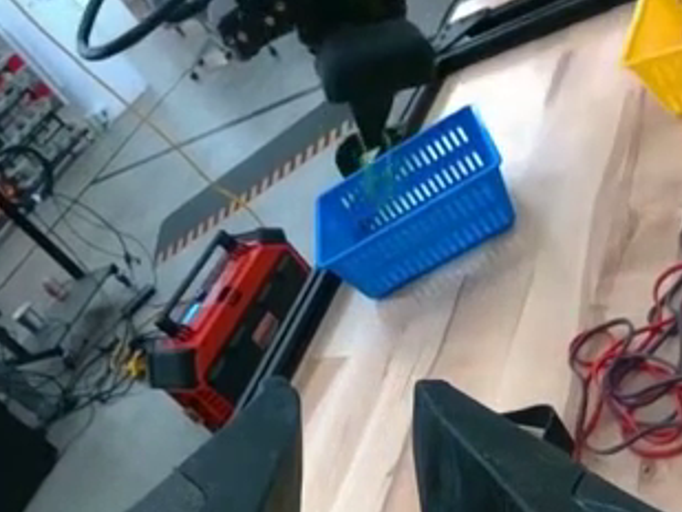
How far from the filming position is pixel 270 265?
6.248 ft

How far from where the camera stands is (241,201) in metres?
3.334

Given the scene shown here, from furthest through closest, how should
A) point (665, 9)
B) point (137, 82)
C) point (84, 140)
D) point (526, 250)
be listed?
point (137, 82) → point (84, 140) → point (665, 9) → point (526, 250)

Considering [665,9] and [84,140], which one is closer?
[665,9]

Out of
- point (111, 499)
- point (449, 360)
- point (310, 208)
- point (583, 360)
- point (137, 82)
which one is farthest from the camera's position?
point (137, 82)

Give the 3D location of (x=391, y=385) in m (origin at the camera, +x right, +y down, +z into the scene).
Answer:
(0.033, 0.087, 0.479)

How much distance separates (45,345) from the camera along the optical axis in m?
3.229

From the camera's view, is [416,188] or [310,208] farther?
[310,208]

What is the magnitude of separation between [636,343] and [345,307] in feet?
0.802

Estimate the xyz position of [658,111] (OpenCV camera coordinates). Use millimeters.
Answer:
(224, -102, 526)

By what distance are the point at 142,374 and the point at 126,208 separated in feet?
6.318

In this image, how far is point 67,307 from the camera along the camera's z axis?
3.419 meters

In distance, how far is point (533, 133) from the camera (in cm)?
60.5

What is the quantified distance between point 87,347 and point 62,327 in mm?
175

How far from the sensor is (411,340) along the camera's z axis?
0.502 metres

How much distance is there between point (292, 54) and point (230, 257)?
2887 mm

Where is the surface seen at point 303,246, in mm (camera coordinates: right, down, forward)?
(-143, -34, 2614)

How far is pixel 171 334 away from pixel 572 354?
150.2cm

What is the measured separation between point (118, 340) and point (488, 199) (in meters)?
2.800

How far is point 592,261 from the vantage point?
456mm

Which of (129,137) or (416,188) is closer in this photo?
(416,188)

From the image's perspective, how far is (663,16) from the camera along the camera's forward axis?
21.45 inches

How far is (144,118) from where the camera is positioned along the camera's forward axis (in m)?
5.323
